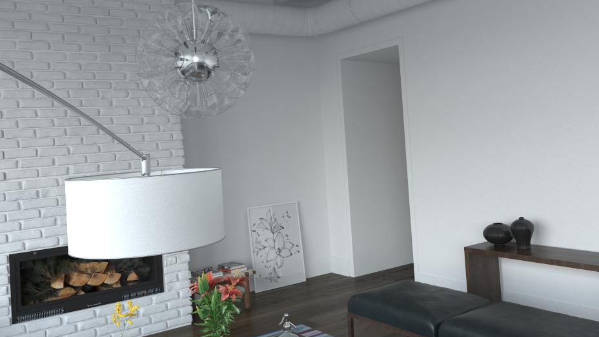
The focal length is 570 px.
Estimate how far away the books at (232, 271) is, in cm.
556.9
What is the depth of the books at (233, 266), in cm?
557.6
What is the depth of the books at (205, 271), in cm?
539.7
